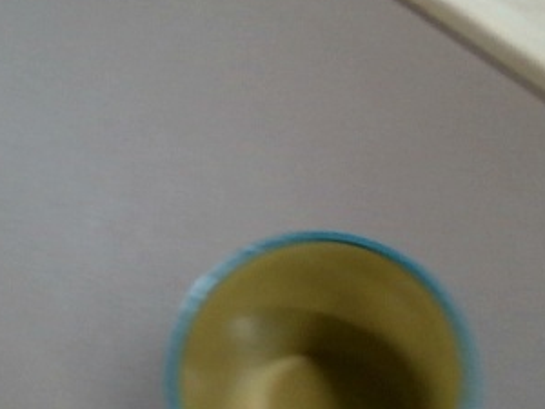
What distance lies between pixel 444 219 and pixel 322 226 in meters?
0.054

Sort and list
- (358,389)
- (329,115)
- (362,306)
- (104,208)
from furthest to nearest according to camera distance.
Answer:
1. (329,115)
2. (104,208)
3. (358,389)
4. (362,306)

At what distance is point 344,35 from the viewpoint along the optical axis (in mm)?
381

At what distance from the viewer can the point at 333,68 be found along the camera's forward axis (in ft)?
1.209

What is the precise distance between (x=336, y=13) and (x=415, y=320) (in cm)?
21.6

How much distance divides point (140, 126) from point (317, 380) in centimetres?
15.7

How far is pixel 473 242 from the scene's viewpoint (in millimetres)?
311

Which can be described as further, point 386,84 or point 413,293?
point 386,84

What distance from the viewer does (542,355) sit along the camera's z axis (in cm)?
28.3

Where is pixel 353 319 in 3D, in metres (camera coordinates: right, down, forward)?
(0.029, 0.041, 0.250)

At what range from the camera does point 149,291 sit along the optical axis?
306mm

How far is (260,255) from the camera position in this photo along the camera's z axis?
20.8 centimetres

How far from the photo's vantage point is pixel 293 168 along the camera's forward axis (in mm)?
337

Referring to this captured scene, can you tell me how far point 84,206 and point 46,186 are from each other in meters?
0.024

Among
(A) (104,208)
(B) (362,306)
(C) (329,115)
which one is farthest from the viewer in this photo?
(C) (329,115)

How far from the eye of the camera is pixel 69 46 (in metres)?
0.386

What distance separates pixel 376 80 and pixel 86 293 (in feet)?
0.584

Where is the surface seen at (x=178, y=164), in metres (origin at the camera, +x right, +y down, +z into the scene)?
(-0.045, -0.019, 0.341)

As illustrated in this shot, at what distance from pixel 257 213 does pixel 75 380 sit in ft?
0.356

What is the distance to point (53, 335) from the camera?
296 mm

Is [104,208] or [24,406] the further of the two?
[104,208]

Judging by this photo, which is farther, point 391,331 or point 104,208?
point 104,208

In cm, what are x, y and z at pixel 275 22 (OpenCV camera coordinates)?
(0.1, -9.8, 38.8)
